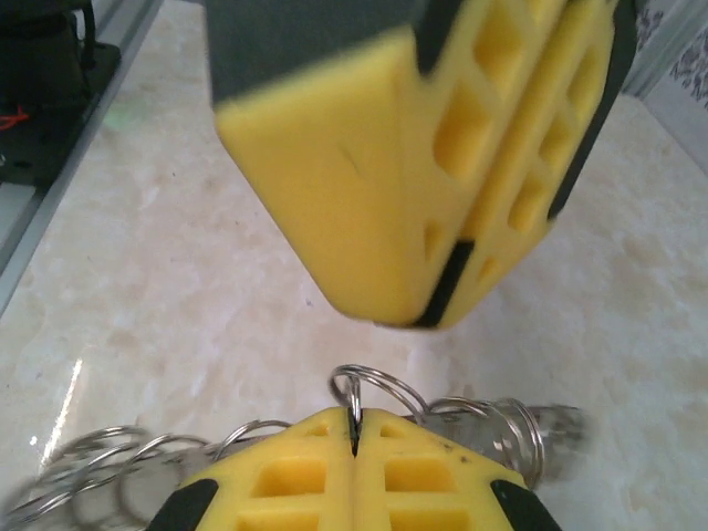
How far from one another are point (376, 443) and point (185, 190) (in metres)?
0.31

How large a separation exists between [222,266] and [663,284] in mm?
392

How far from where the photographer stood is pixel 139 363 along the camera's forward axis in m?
0.24

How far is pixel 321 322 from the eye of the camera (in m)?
0.29

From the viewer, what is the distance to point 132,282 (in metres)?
0.28

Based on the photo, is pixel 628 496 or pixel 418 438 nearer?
pixel 418 438

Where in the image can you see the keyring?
(354, 393)

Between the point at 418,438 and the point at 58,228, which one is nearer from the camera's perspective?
the point at 418,438

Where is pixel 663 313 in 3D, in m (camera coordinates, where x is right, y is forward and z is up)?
(0.269, 0.375, -0.038)

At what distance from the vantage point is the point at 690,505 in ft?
0.88

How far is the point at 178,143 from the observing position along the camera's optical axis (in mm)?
367

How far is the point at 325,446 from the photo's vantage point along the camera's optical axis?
0.07 metres

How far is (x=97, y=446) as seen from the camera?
21.5cm

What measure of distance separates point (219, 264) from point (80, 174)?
132 millimetres

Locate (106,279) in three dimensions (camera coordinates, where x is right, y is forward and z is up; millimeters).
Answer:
(-156, 273, -6)

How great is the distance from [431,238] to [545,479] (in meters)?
0.26

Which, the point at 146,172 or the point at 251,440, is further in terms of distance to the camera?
the point at 146,172

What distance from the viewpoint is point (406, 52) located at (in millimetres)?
45
